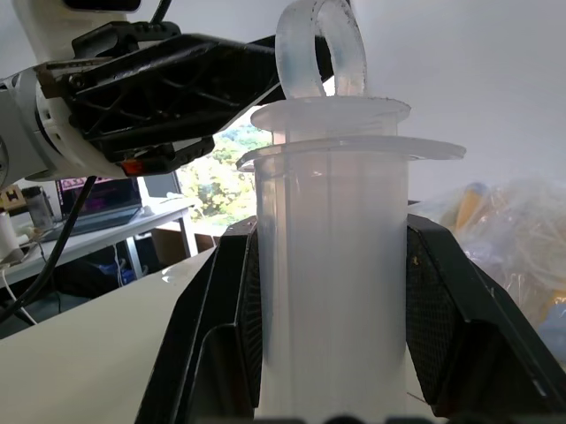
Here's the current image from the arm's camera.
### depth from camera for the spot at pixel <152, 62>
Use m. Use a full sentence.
Relative to the camera, the spot at pixel <152, 62> sits at a depth of 0.096 m.

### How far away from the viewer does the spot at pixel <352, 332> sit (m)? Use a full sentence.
The spot at pixel <352, 332> lies at roughly 0.076 m from the camera.

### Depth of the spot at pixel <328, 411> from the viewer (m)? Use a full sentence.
In this image, the depth of the spot at pixel <328, 411> is roughly 0.082 m.

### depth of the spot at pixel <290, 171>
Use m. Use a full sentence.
The depth at the spot at pixel <290, 171> is 0.075 m.

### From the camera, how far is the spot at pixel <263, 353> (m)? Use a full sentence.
The spot at pixel <263, 353> sits 0.085 m from the camera.

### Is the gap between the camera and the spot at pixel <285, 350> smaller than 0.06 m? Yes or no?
no

